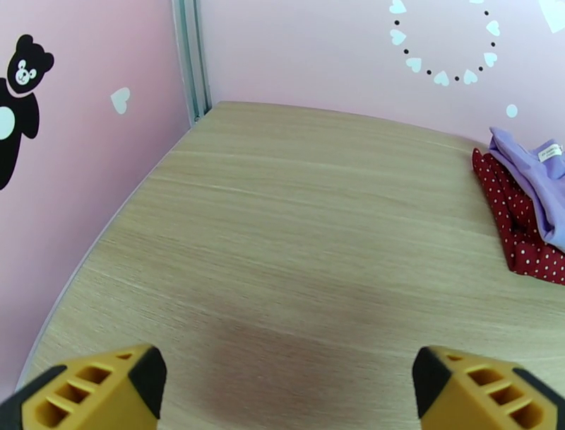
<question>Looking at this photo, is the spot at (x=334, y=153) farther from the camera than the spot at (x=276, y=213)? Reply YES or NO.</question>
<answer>YES</answer>
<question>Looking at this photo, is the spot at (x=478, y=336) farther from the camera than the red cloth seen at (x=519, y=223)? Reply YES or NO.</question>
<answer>NO</answer>
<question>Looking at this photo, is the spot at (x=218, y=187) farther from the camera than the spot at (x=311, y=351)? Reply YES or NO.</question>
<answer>YES</answer>
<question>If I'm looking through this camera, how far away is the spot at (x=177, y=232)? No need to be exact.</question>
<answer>Its depth is about 254 millimeters.</answer>
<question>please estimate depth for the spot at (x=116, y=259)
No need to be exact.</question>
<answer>Somewhere near 232 millimeters.</answer>
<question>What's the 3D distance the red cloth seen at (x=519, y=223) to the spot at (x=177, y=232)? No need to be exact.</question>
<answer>The distance is about 327 millimeters.</answer>
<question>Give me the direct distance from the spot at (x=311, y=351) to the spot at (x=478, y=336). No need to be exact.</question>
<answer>Around 130 millimeters, point to point.</answer>
